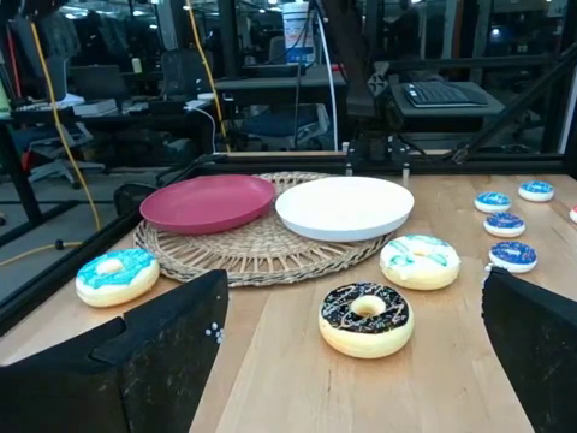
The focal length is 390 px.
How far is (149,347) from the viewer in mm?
67

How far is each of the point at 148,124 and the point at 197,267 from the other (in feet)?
4.73

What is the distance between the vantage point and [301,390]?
292 mm

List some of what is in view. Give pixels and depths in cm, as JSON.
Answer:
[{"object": "white-iced donut", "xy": [422, 261], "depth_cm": 39.0}, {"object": "chocolate donut", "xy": [363, 318], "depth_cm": 32.1}]

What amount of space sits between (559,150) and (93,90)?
6.526 feet

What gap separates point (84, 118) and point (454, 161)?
5.127ft

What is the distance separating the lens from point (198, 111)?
5.387 feet

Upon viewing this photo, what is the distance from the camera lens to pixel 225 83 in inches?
41.93

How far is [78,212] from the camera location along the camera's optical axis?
83.52 inches

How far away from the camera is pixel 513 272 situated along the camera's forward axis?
0.40 m

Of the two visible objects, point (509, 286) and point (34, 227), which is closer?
point (509, 286)

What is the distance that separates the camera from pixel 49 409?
0.152ft

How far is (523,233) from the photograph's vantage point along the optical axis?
0.48 metres

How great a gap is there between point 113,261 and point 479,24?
301.5cm

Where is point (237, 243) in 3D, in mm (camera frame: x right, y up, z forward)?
(-64, -35, 509)

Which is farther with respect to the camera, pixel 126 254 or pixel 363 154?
pixel 363 154

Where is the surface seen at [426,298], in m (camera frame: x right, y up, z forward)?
(0.138, -0.083, 0.379)

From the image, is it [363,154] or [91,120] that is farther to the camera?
[91,120]
